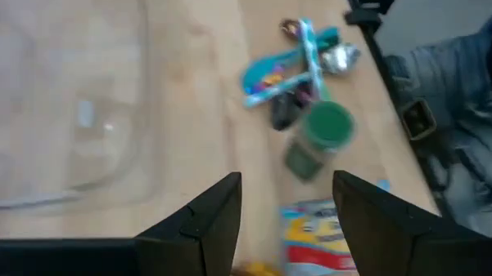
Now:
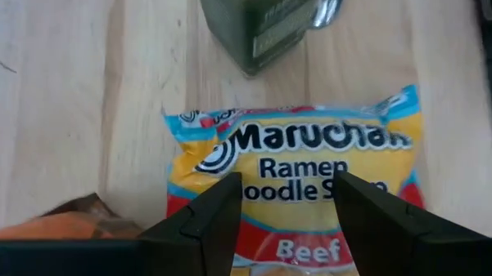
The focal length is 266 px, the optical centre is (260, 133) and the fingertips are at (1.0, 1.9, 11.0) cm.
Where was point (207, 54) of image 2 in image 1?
[281, 175]
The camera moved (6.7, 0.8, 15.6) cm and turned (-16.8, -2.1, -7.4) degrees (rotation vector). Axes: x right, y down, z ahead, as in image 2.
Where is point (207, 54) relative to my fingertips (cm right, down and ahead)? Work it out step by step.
Match in image 1: (281, 175)
Lens distortion: small
Without the rotation = (281, 175) rotated by (16.8, 2.1, 7.4) degrees = (290, 100)
Shift in x = 290 - 207 = 83 px
Pixels from centre = 290 - 260 = 30 px
Depth = (focal length * move right - pixels from centre * move ahead) / shift = (266 * 6.7 - 30 * 15.6) / 83 = (1782.2 - 468) / 83 = 1314.2 / 83 = 15.8 cm
Right of the camera = (x - centre x) * depth / focal length = (207 - 260) * 15.8 / 266 = -3.1 cm
Down from the camera = (y - centre y) * depth / focal length = (54 - 133) * 15.8 / 266 = -4.7 cm
From the fingertips = (right, down, depth) - fingertips = (-3.1, -4.7, 15.8) - (1.0, 1.9, 11.0) = (-4.1, -6.6, 4.8) cm
Between the fingers? no
